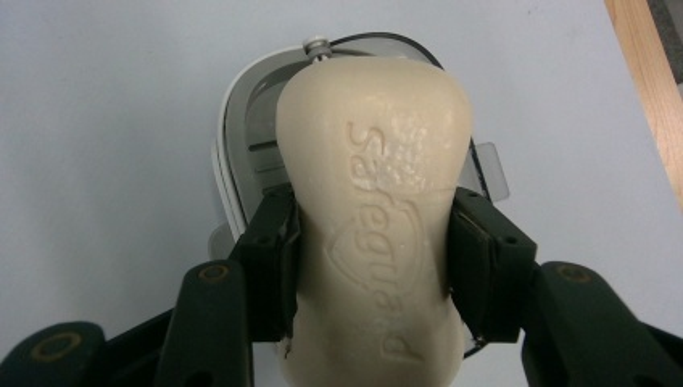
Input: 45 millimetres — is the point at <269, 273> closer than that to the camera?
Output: No
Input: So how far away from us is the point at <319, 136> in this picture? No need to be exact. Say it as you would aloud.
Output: Seventy-eight millimetres
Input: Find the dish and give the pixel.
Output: <242, 152>
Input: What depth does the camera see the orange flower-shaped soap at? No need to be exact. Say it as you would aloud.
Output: Orange flower-shaped soap not found
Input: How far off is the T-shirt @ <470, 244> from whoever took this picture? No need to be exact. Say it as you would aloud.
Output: Not in the image
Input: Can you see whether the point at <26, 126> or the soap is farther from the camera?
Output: The point at <26, 126>
